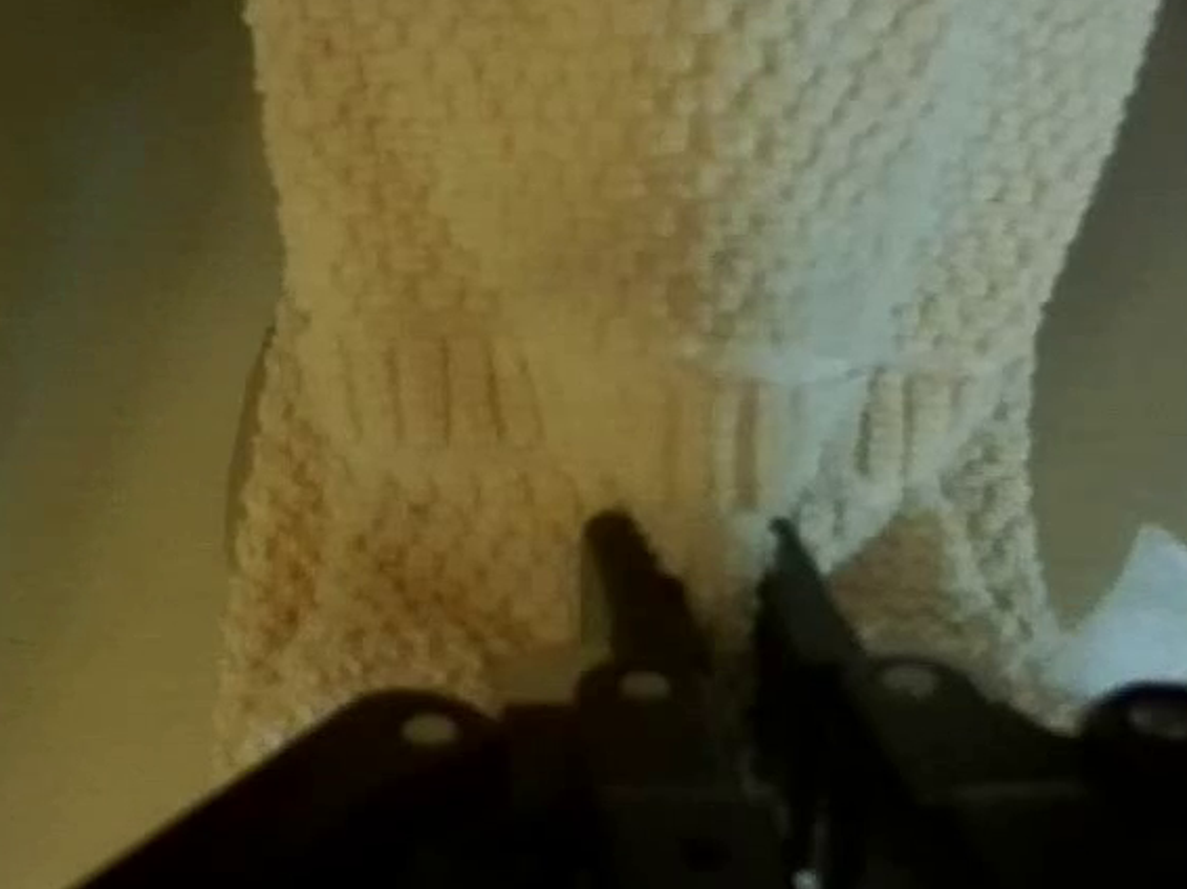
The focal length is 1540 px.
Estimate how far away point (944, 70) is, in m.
0.151
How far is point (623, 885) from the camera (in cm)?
9.5
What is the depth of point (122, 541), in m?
0.562
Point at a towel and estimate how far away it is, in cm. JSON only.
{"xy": [686, 87], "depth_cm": 14.6}
